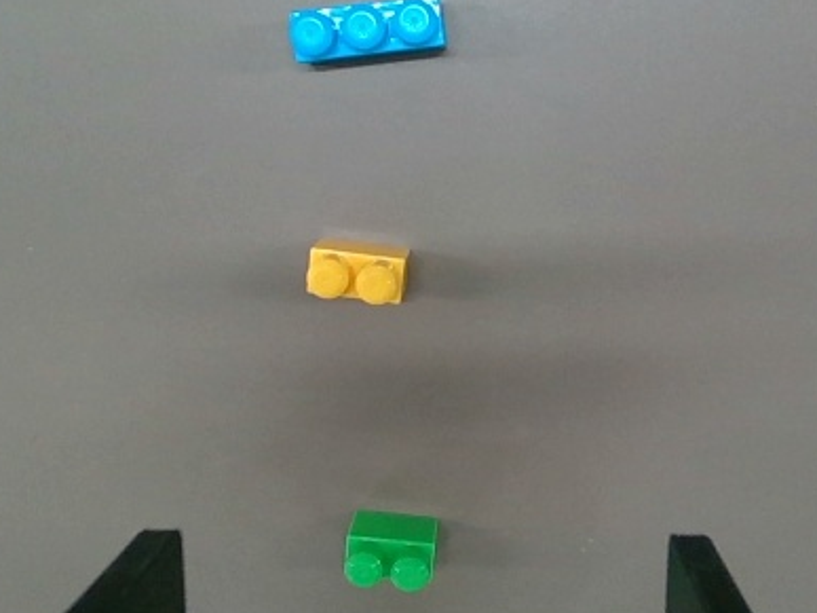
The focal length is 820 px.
gap between jaw tips and the yellow block?
[1] 162.5 cm
[2] 78.1 cm
[3] 37.5 cm
[4] 18.0 cm
3
